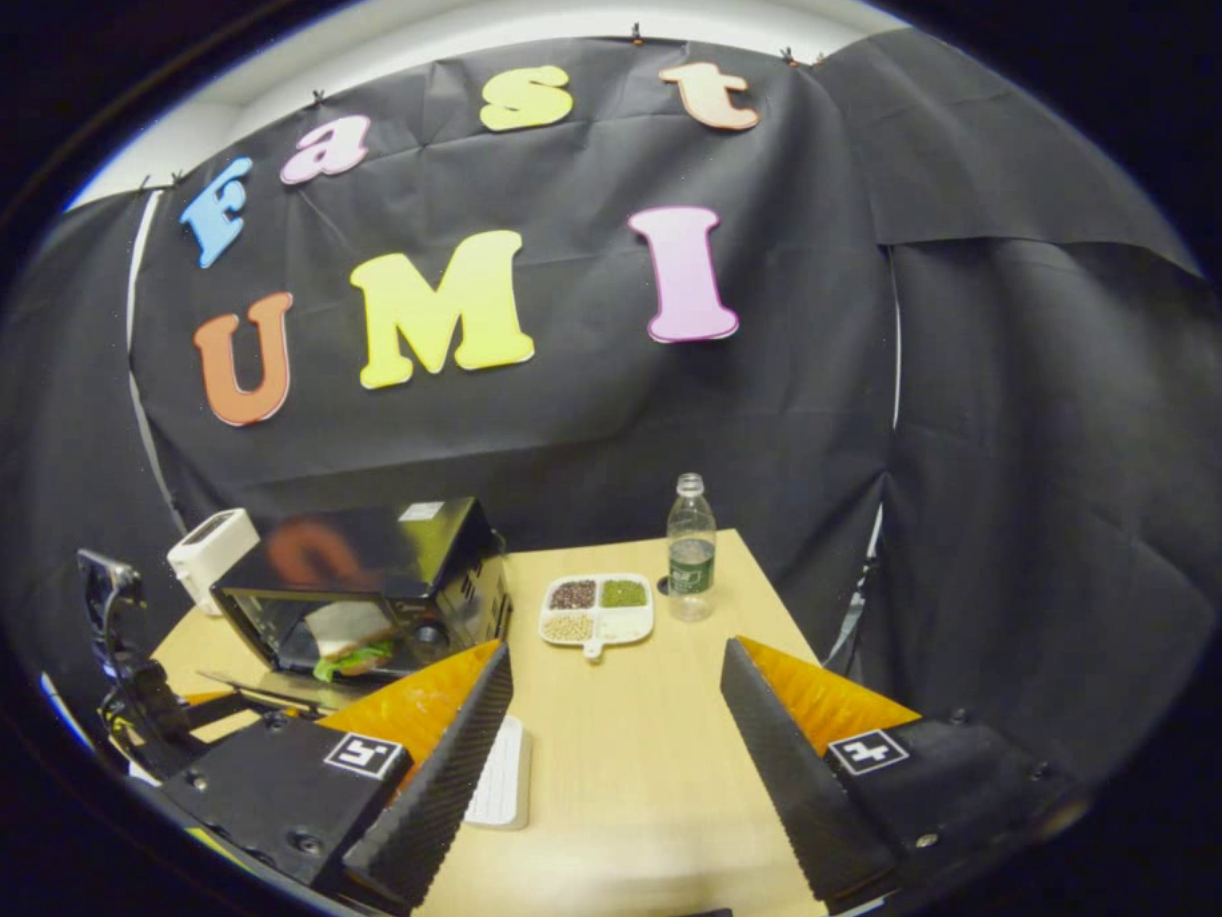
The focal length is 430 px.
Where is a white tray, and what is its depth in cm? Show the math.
Pixel: (622, 622)
Opposite edges: (540, 616), (653, 616)
Apparent size = 653 - 540 = 113 px
Real size ≈ 15.5 cm
Distance = focal length × real size / apparent size = 430 × 15.5 / 113 = 59.0 cm
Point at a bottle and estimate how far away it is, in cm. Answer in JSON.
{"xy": [693, 515], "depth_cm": 48.8}
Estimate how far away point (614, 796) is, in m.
0.299
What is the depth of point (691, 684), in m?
0.437
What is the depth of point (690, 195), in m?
0.615
